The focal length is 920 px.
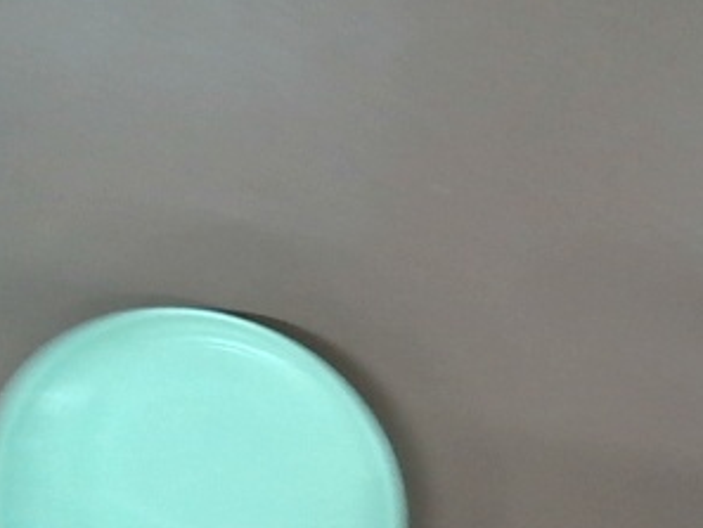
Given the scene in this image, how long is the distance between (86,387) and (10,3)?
0.576 feet

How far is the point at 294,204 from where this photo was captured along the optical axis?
1.441 feet

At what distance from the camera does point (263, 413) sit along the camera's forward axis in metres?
0.447

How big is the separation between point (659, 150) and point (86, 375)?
0.943 ft

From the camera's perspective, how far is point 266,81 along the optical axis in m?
0.434

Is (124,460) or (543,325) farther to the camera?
(124,460)

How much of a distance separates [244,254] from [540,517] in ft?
0.626

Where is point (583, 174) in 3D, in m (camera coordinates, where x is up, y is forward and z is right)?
(0.041, 0.415, 0.106)

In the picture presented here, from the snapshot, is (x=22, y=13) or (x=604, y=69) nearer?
(x=604, y=69)

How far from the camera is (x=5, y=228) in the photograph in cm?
46.4

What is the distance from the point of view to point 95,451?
46.5 cm

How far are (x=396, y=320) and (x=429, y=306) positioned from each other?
1.7 centimetres

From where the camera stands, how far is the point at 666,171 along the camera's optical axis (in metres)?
0.408

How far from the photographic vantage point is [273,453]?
0.449 metres

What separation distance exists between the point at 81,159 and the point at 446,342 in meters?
0.188

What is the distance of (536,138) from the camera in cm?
41.7

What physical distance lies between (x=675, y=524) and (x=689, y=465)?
0.103 feet

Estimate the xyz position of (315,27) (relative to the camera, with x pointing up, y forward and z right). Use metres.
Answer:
(0.104, 0.428, -0.014)

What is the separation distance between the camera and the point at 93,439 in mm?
464

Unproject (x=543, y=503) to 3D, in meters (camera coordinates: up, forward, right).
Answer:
(-0.117, 0.435, 0.094)

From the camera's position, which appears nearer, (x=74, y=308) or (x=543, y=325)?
(x=543, y=325)
